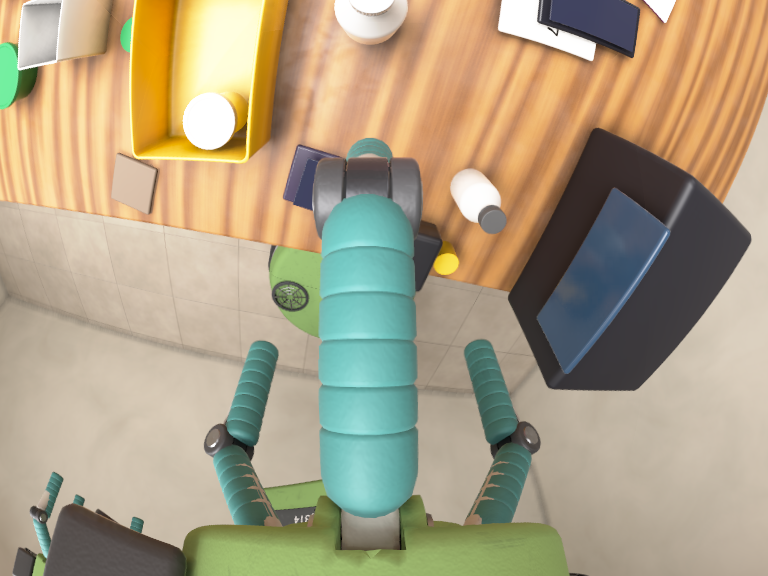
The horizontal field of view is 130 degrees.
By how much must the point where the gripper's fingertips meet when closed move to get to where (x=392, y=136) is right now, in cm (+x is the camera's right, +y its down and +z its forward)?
(1.6, -19.2, 25.6)

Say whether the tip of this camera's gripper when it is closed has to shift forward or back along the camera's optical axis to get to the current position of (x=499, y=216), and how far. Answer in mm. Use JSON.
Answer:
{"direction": "forward", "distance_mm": 208}

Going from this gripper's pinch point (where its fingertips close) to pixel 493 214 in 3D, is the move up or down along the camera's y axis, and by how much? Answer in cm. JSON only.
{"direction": "up", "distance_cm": 8.3}

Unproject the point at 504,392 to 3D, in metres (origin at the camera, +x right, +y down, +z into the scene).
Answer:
(0.048, 0.042, 0.125)

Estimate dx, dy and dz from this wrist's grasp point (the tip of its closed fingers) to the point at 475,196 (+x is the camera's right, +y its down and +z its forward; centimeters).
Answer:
(10.9, -10.9, 23.3)

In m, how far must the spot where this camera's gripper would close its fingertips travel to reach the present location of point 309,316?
1.139

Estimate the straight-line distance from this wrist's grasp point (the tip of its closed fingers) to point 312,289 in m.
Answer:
1.053

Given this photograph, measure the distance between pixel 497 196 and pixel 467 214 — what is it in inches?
1.65

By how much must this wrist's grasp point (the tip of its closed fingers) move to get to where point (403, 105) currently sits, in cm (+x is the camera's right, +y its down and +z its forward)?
(2.9, -22.4, 23.2)

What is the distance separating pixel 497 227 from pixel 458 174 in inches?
4.19

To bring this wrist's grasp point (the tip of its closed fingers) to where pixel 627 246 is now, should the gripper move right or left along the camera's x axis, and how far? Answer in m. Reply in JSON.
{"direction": "right", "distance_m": 0.251}

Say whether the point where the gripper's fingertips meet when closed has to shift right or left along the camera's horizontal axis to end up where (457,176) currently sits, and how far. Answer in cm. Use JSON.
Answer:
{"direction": "right", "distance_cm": 10.0}

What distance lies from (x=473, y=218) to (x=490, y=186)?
44mm

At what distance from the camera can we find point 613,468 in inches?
43.59

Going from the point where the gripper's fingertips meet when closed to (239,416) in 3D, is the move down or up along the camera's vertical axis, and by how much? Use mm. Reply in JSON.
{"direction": "down", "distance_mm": 43}

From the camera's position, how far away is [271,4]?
230 mm

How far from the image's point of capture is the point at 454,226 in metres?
0.470

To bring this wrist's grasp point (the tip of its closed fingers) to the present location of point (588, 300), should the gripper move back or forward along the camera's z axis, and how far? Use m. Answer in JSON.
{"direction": "forward", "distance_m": 0.194}

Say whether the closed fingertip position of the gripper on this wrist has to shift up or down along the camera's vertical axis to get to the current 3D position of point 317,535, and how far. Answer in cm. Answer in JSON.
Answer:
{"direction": "down", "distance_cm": 2.6}

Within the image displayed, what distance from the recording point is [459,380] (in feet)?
6.296
